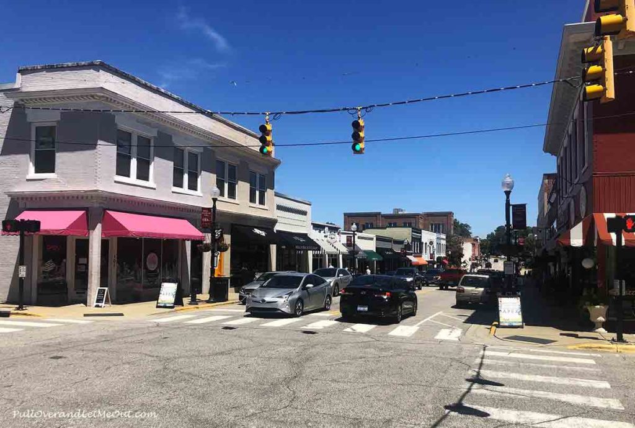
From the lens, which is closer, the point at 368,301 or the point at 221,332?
the point at 221,332

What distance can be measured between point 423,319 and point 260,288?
573cm

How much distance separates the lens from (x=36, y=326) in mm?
14203

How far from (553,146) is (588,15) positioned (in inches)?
580

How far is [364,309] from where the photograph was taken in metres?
15.6

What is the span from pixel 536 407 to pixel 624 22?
5.29m

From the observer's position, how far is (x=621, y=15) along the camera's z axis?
6.94m

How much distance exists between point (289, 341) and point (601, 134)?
11.2 metres

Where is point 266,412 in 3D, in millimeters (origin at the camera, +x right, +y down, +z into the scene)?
(-638, 2469, 6383)

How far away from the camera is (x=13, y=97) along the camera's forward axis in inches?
804

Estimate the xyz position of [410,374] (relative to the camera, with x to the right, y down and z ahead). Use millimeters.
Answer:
(1587, 2737, 8711)

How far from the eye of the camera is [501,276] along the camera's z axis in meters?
35.2

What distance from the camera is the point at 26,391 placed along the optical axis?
716cm

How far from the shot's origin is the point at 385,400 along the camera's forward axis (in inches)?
277

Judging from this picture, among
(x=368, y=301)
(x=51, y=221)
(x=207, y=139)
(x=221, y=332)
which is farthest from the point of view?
(x=207, y=139)

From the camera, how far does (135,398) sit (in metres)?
6.87

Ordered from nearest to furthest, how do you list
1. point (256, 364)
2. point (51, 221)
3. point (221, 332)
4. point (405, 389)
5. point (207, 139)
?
point (405, 389)
point (256, 364)
point (221, 332)
point (51, 221)
point (207, 139)

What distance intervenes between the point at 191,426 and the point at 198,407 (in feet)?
2.40

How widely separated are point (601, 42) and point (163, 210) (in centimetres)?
1927

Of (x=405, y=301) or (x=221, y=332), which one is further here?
(x=405, y=301)

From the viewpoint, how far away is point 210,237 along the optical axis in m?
23.7

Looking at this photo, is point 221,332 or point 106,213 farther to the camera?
point 106,213

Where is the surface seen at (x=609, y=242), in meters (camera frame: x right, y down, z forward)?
(7.62, 0.75, 13.34)
